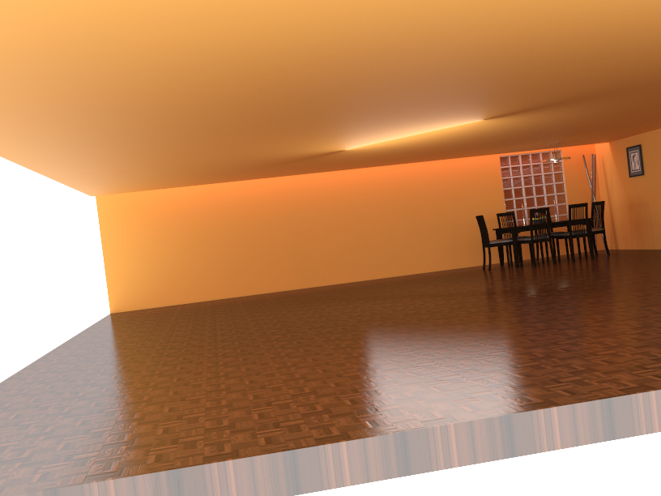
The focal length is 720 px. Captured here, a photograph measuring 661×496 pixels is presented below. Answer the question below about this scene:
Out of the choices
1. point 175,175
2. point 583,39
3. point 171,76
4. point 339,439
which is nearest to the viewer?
point 339,439

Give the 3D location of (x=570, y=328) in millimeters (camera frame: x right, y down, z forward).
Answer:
(1523, 511, 4561)

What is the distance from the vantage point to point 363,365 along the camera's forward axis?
4144 millimetres

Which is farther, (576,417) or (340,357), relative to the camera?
(340,357)

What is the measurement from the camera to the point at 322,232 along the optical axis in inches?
439

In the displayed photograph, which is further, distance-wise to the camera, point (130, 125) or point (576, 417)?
point (130, 125)

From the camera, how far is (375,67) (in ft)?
13.9

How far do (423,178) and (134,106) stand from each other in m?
7.40

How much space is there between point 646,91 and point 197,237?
21.8ft

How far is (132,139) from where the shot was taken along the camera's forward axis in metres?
5.76

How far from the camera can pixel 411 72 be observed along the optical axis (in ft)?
14.7

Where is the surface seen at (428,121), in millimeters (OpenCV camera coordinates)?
(923, -1182, 6762)

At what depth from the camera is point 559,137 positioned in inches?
382

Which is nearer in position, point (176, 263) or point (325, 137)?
point (325, 137)

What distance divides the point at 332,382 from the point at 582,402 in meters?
1.35

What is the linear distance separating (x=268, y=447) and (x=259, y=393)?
101 centimetres

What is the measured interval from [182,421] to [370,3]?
6.64 feet

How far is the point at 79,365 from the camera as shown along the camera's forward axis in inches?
216

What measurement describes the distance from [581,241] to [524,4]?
918 centimetres

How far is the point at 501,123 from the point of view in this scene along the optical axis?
7513 millimetres

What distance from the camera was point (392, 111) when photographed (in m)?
5.90

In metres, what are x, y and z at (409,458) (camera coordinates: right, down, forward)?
(0.30, 0.79, 2.70)

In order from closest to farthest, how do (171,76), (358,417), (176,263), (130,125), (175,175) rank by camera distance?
(358,417) → (171,76) → (130,125) → (175,175) → (176,263)
